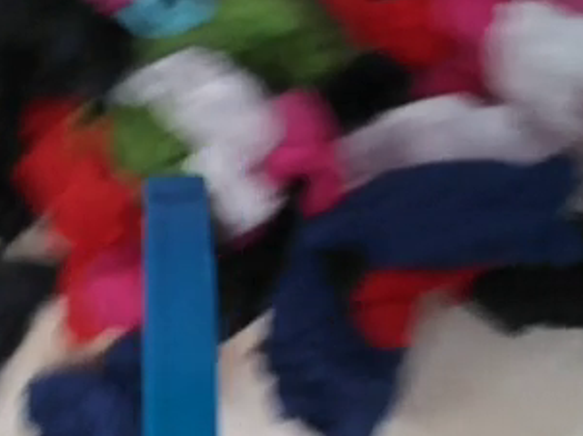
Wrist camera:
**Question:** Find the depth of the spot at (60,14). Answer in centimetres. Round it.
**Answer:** 25 cm.

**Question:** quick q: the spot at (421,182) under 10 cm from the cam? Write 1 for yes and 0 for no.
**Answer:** 0

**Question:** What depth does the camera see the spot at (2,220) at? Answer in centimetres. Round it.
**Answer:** 27 cm.

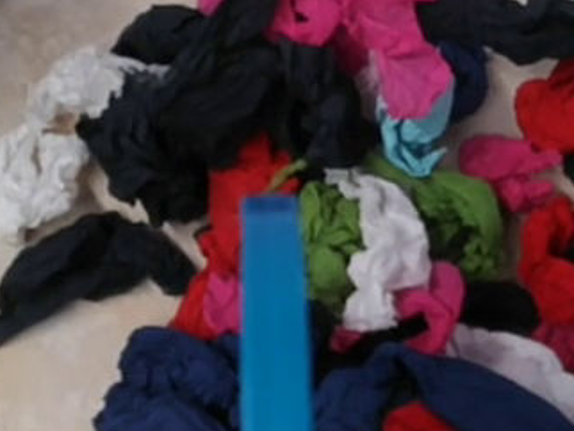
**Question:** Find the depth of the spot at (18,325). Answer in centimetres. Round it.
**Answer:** 30 cm.

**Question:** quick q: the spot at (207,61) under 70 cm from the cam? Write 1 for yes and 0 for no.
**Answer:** 1

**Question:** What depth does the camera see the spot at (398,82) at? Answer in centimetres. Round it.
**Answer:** 27 cm.

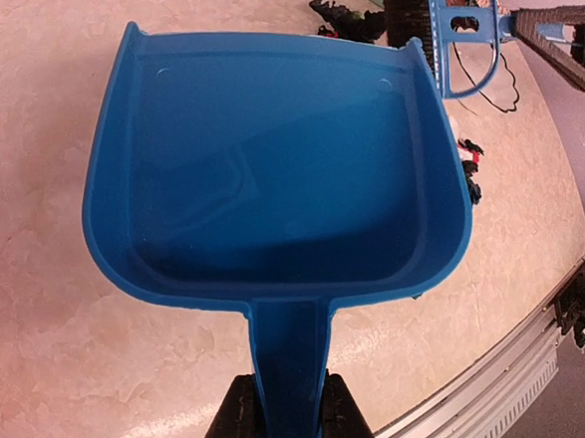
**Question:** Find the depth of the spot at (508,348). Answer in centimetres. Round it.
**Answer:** 37 cm.

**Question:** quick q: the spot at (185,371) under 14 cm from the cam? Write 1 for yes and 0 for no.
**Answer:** 0

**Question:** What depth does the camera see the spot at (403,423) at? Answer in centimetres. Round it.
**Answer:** 29 cm.

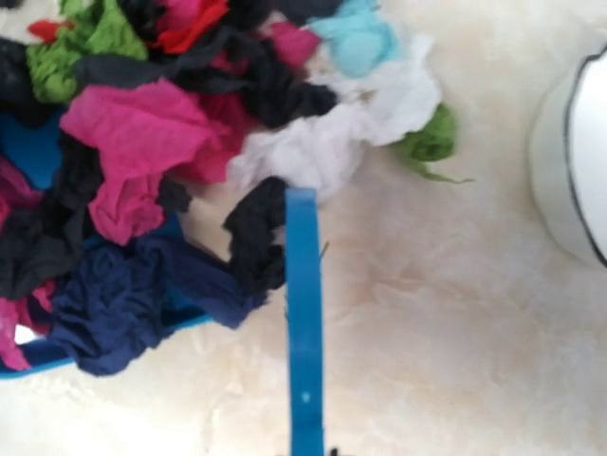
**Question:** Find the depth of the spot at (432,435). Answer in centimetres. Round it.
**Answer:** 24 cm.

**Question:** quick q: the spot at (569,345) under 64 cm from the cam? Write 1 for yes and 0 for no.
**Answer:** 1

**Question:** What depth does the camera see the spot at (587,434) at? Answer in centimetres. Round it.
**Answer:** 27 cm.

